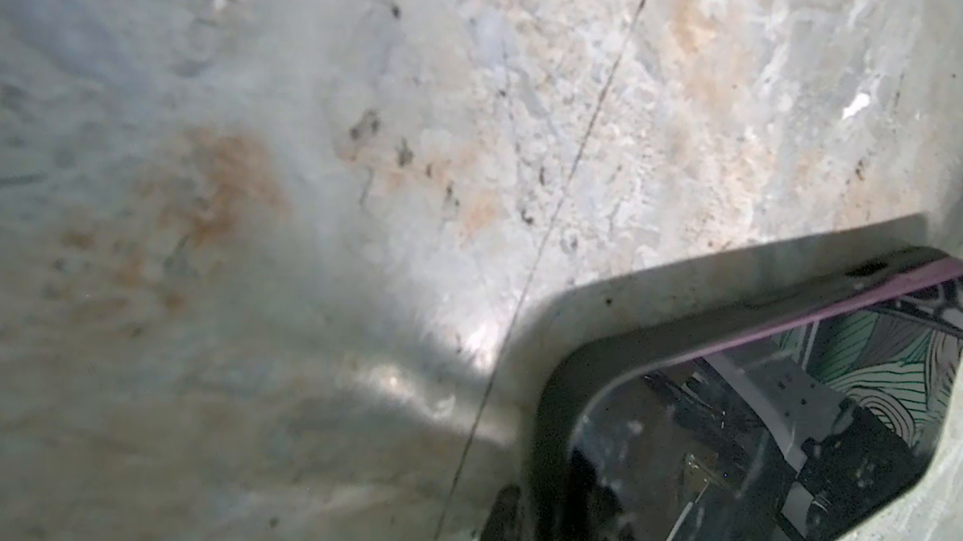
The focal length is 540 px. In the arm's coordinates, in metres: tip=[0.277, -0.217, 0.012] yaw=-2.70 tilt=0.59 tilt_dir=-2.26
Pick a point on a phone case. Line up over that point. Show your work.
Phone case: at (710, 320)
Spot straight below the gripper: (547, 517)
Offset right in the image ≈ 0.041 m
Offset up in the image ≈ 0.024 m
Image right, in the arm's axes = (cos(yaw), sin(yaw)) = (cos(-2.70), sin(-2.70)) = (-0.904, -0.427)
Image up, in the arm's axes = (-sin(yaw), cos(yaw)) = (0.427, -0.904)
Move = offset right × image right + offset up × image up = 0.041 × (-0.904, -0.427) + 0.024 × (0.427, -0.904) = (-0.027, -0.039) m
Target = tip + move = (0.277, -0.217) + (-0.027, -0.039) = (0.250, -0.256) m
Distance to move = √((-0.027)² + (-0.039)²) = 0.047 m
Already lined up (within 0.02 m)? 0.047 ≥ 0.02, so no
